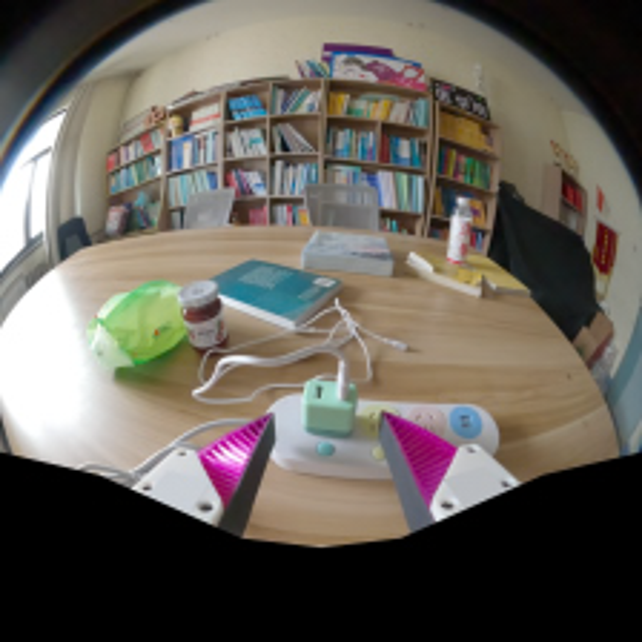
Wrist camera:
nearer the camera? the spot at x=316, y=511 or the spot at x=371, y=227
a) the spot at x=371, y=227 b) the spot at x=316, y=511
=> b
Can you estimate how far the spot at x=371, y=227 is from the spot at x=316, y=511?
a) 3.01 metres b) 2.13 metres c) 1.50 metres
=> c
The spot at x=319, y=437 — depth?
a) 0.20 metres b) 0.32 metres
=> a
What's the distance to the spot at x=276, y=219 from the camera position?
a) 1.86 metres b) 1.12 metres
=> a
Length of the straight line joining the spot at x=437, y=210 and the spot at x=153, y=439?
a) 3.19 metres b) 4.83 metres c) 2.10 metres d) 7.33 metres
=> c
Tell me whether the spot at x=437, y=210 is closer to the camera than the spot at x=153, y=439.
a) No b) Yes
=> a
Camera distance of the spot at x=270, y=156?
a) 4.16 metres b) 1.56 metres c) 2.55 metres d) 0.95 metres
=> b
